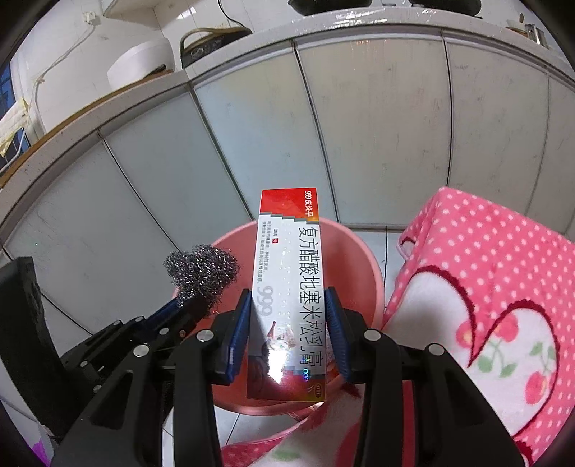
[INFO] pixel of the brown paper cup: Not found
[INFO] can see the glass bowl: No
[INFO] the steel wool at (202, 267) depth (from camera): 7 inches
